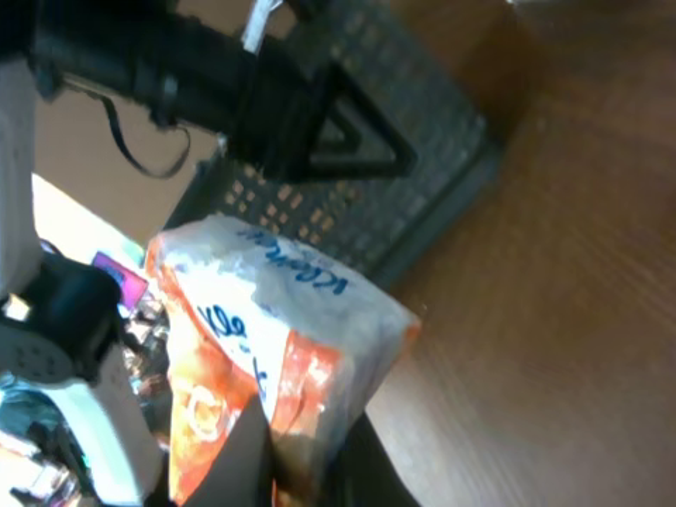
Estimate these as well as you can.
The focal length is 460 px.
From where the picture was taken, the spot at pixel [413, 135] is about 20.1 inches away.
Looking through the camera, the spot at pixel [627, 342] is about 12.0 inches away.
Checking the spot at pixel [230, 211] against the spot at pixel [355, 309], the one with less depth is the spot at pixel [355, 309].
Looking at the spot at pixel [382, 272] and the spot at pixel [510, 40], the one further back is the spot at pixel [510, 40].
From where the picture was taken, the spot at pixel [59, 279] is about 14.3 inches away.
